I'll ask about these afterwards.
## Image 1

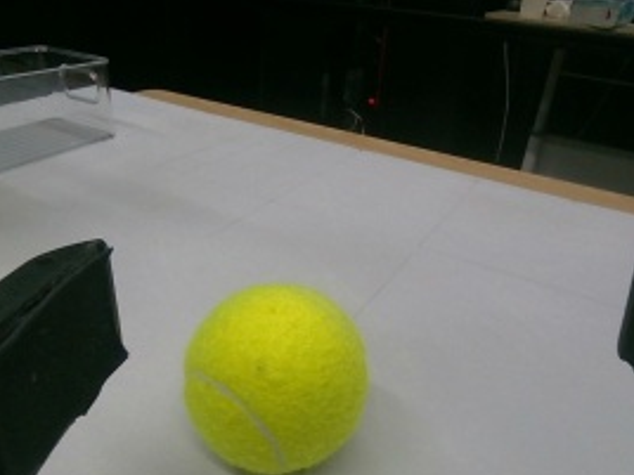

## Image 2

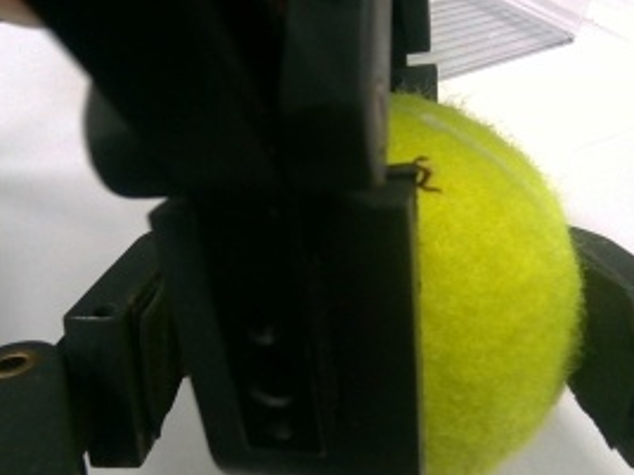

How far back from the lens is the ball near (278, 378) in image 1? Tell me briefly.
15.7 centimetres from the camera.
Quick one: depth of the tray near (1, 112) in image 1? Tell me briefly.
Looks like 39.7 centimetres.
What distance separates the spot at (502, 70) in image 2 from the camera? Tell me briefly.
29.8 centimetres, roughly.
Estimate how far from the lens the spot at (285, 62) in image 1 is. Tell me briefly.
148.1 centimetres.
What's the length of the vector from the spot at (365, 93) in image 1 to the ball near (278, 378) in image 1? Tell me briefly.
Straight line: 184.3 centimetres.
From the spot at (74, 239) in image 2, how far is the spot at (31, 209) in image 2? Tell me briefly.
~2.9 centimetres
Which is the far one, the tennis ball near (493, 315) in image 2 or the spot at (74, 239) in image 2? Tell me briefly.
The spot at (74, 239) in image 2.
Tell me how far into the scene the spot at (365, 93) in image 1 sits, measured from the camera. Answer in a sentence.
I'd say 189.8 centimetres.
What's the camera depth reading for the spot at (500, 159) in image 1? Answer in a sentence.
I'd estimate 164.1 centimetres.
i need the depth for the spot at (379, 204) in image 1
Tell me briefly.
Roughly 39.9 centimetres from the viewpoint.
